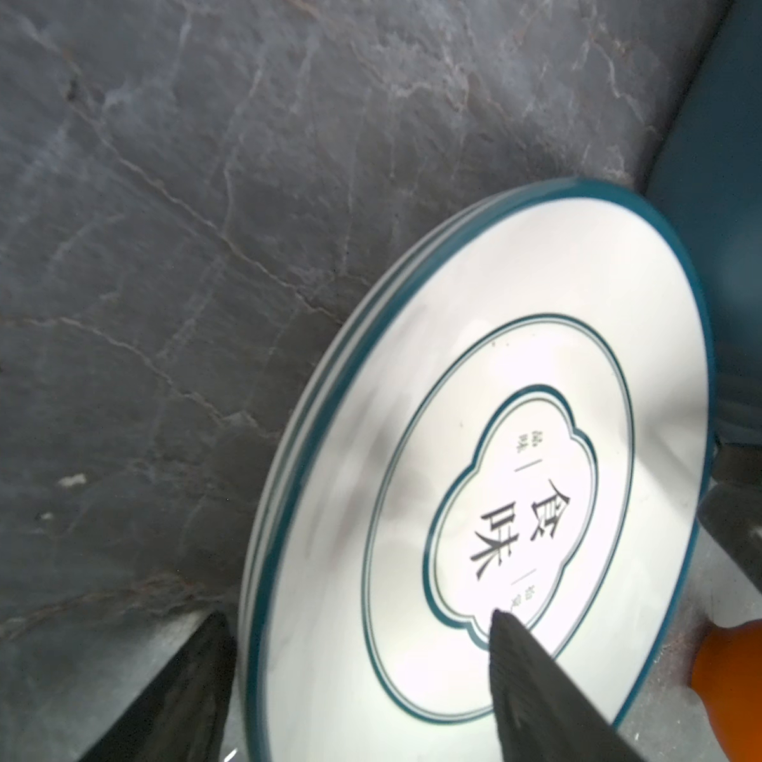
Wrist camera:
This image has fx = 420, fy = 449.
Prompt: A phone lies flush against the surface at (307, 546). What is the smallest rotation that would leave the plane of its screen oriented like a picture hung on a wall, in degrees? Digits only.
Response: 67

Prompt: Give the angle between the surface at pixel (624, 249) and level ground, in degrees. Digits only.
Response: 19

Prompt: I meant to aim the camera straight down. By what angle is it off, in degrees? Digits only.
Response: 35

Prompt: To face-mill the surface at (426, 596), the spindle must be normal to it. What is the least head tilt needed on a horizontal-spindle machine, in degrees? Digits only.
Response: 86

